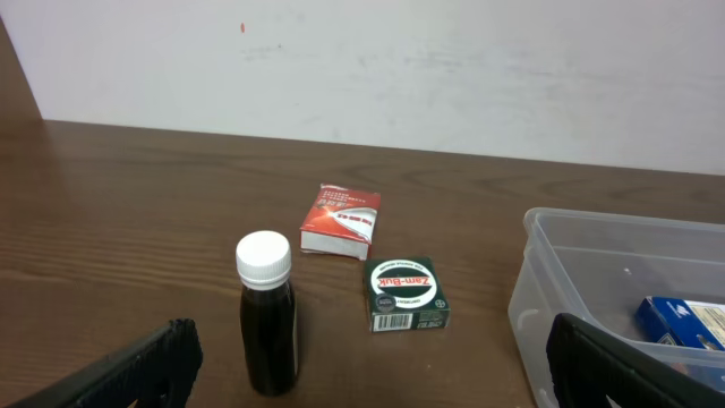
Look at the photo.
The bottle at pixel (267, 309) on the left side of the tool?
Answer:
yes
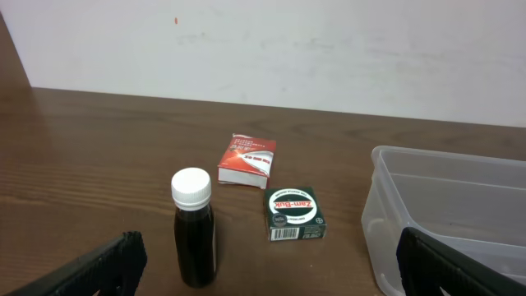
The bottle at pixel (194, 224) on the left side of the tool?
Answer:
yes
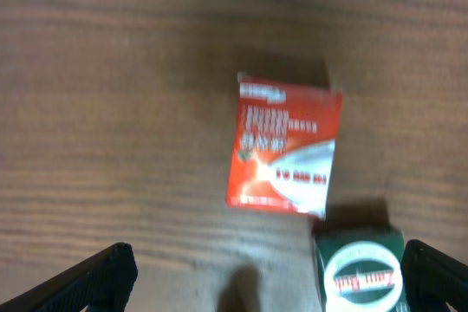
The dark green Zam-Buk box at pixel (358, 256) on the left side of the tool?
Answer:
no
